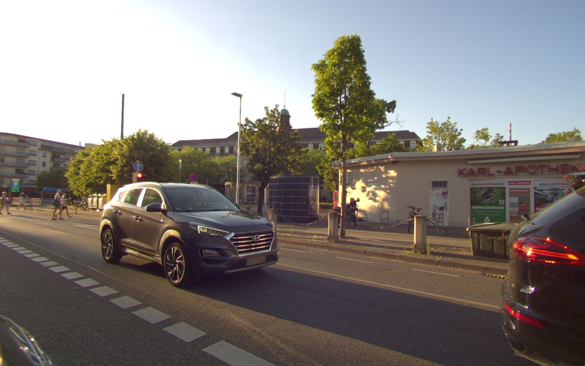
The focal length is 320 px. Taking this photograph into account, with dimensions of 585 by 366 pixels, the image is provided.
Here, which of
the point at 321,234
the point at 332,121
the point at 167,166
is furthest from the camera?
the point at 167,166

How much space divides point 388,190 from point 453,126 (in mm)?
18743

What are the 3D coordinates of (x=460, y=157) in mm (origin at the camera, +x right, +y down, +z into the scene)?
(8789, -1299, 16992)

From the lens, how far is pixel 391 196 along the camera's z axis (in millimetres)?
18867

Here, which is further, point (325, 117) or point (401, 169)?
point (401, 169)

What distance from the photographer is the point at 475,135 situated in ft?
128

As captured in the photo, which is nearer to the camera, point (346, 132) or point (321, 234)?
point (346, 132)

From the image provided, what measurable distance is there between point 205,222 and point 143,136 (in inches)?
1067

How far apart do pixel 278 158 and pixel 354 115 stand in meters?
13.6

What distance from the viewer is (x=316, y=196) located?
1829 centimetres

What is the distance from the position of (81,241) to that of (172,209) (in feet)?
19.5

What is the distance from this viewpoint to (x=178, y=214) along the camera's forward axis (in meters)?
5.11

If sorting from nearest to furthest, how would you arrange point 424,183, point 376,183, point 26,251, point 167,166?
1. point 26,251
2. point 424,183
3. point 376,183
4. point 167,166

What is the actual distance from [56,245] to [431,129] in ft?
108

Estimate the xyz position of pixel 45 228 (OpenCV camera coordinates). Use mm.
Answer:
(-10772, 1925, 13598)

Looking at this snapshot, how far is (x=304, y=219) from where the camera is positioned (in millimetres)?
17902

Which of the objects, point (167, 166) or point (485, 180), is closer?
point (485, 180)

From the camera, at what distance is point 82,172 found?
3439 centimetres

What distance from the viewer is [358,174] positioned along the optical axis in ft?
70.0

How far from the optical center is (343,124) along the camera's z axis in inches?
430

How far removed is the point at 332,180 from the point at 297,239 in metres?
28.0

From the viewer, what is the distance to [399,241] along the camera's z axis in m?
11.0

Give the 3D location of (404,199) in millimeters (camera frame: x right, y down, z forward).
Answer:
(6336, 888, 18376)
